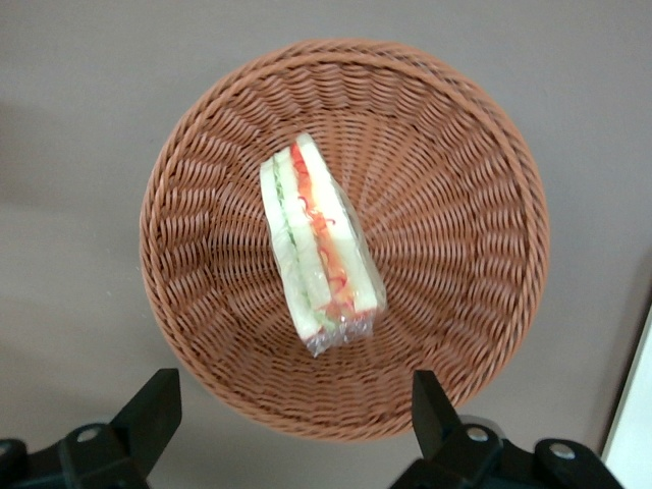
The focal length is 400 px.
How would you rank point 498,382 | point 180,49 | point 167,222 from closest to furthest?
point 167,222
point 180,49
point 498,382

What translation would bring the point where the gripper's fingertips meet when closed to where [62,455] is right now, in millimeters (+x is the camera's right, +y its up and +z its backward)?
(-54, 1, 66)

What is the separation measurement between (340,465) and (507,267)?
9.39 inches

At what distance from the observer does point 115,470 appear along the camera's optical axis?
85mm

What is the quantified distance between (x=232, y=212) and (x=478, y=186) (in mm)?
194

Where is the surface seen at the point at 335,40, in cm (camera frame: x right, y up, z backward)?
(0.4, 13.7, -25.6)

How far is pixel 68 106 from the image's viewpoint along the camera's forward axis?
0.321 metres

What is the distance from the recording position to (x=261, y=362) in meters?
0.331

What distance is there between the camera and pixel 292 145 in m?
0.289

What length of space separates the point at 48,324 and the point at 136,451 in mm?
310

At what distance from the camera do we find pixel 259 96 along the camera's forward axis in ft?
0.910

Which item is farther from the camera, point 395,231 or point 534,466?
point 395,231

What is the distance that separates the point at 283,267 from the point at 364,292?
5.4 centimetres

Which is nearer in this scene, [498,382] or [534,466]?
[534,466]

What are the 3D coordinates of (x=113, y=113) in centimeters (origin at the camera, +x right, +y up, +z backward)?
(-17.6, 11.2, -32.1)

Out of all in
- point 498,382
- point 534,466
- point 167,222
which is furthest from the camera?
point 498,382

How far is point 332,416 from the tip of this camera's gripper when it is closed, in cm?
17.1

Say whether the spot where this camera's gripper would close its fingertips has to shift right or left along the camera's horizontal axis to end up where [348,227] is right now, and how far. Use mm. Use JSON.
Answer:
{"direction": "right", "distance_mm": 24}

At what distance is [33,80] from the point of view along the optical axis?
31.9 cm

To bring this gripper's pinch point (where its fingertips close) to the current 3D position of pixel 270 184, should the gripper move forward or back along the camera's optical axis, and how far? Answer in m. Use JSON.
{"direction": "forward", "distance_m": 0.116}

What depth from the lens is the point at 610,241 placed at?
32.9 centimetres

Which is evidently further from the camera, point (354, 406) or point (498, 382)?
point (498, 382)

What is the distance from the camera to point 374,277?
0.234 m

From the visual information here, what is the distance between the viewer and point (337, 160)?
310 mm

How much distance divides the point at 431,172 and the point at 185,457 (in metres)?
0.343

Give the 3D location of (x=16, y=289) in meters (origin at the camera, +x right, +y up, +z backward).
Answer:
(-0.278, -0.036, -0.349)

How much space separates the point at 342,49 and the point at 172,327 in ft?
0.756
